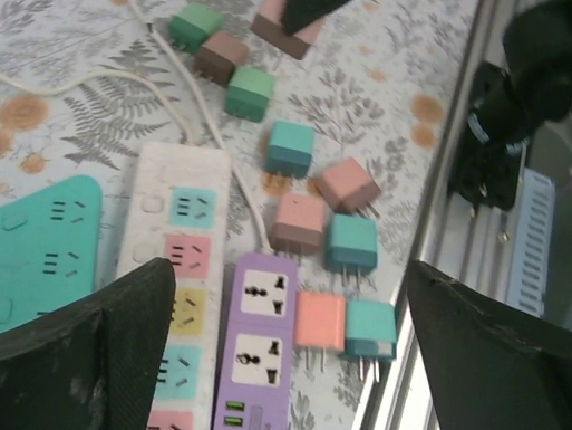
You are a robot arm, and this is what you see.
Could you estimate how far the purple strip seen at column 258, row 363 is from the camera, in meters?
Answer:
About 0.311 meters.
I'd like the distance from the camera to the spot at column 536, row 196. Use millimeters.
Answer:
About 465 millimeters.
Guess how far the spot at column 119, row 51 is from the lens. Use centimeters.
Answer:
About 44.5 centimeters.
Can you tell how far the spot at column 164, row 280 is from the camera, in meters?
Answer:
About 0.138 meters.
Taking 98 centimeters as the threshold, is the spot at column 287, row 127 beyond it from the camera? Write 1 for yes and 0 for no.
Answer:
0
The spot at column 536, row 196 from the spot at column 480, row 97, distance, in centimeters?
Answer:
About 12.9 centimeters.
